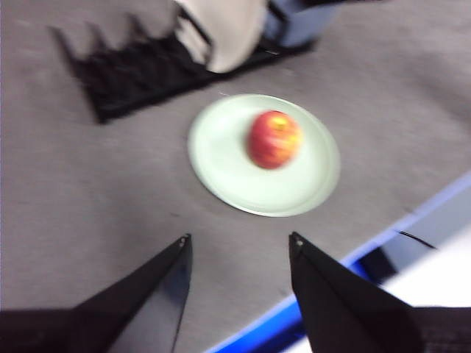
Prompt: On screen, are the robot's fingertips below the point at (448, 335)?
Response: no

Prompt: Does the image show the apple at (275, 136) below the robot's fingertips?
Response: no

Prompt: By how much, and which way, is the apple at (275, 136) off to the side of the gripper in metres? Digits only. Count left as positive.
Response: -0.045

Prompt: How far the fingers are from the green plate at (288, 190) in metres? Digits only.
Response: 0.330

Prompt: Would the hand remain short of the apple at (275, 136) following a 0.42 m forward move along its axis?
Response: no

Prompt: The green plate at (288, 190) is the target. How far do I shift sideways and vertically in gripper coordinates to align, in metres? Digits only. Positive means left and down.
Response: [-0.065, 0.106]

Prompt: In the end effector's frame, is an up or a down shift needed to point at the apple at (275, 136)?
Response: down

